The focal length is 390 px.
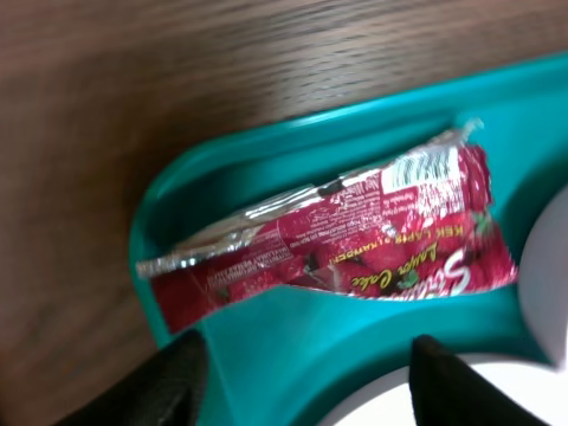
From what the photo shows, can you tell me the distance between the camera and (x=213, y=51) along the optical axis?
0.149 metres

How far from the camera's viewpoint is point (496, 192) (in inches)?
6.49

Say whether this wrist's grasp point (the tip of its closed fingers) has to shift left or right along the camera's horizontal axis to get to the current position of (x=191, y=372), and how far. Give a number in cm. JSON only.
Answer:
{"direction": "left", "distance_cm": 2.6}

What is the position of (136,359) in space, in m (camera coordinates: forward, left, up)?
(0.181, 0.068, -0.067)

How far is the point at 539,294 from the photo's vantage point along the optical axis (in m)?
0.150

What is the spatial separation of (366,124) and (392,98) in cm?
1.4

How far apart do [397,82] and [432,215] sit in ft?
0.186

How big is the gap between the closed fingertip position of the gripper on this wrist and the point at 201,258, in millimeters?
63

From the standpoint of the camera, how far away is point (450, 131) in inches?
6.06

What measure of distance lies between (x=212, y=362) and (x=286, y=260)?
0.224 feet

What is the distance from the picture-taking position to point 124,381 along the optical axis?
2.73 inches

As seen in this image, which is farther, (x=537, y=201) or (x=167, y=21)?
(x=537, y=201)

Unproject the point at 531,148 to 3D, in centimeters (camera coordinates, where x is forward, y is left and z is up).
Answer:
(16.0, -10.9, 2.8)

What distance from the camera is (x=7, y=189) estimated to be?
0.159 meters

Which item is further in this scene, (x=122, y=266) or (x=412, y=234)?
(x=122, y=266)

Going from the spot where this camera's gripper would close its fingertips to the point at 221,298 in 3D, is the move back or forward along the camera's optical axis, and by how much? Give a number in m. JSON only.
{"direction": "forward", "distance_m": 0.052}

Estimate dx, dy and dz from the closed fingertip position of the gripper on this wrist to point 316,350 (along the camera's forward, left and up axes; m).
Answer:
(0.086, -0.010, -0.031)

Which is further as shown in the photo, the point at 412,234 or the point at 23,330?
the point at 23,330

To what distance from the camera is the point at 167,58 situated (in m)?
0.149

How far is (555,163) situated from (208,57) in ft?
0.509

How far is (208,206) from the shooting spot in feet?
0.517

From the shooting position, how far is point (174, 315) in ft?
0.494

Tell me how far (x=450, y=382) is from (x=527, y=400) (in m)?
0.143

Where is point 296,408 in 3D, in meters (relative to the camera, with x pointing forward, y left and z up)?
(0.188, -0.006, -0.096)

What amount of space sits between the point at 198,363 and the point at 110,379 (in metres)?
0.119
